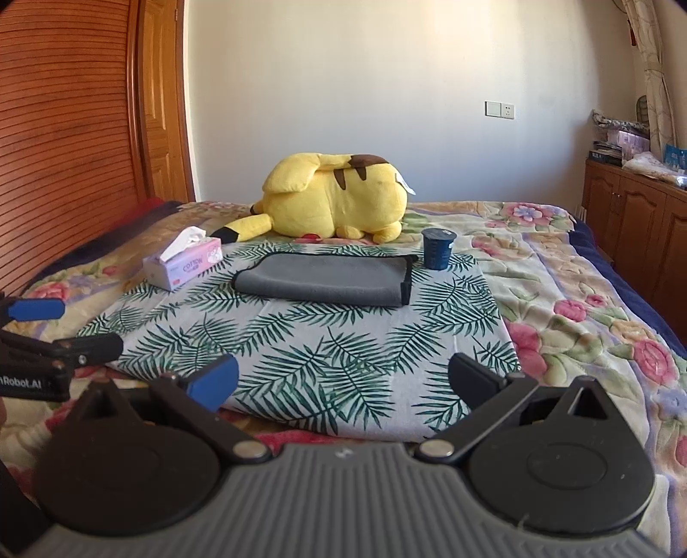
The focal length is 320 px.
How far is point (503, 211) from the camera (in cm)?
93.0
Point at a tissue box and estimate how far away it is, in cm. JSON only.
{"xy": [170, 274], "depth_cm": 51.6}
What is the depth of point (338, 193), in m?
0.77
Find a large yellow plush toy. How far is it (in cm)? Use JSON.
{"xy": [347, 196], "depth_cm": 76.8}
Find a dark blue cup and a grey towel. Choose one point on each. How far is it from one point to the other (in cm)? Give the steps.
Dark blue cup: at (437, 241), depth ≈ 55.6 cm
Grey towel: at (313, 277), depth ≈ 53.9 cm
Offset across the image ≈ 23.1 cm
Depth offset = 55.6 - 53.9 = 1.7 cm
Straight-line distance = √(offset across the image² + depth offset²) = √(23.1² + 1.7²) = 23.2 cm
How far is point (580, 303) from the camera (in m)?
0.48
